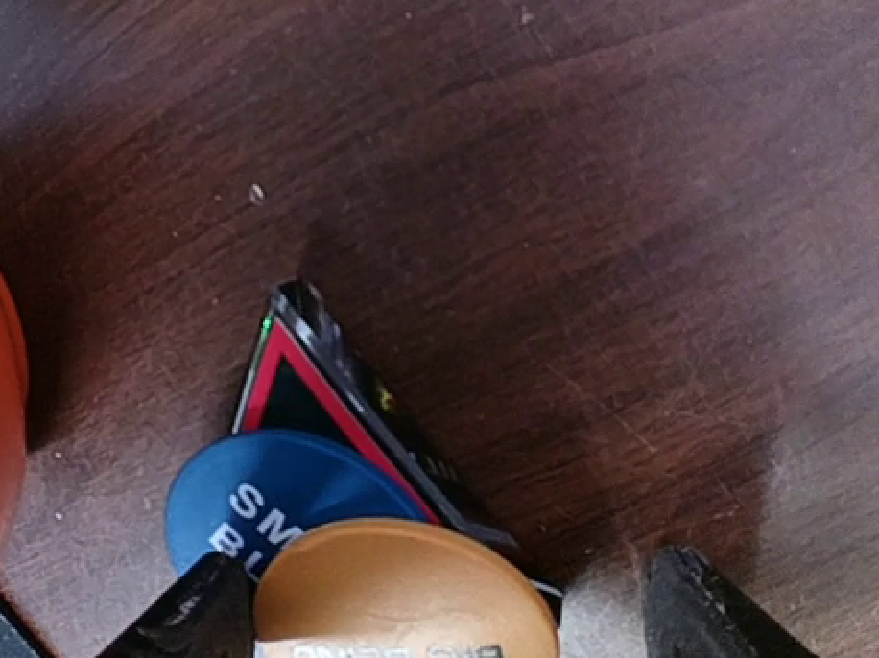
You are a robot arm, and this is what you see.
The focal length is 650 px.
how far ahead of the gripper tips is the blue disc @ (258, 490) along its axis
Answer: approx. 0.5 cm
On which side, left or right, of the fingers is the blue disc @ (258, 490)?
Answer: left
